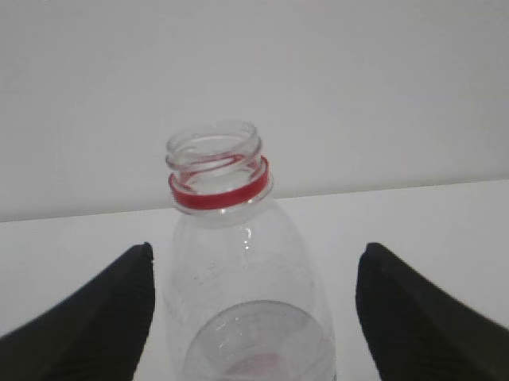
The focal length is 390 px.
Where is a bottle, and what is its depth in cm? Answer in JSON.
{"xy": [239, 263], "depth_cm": 39.8}
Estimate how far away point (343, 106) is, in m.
0.46
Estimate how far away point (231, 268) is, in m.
0.39
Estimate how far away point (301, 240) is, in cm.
41.9
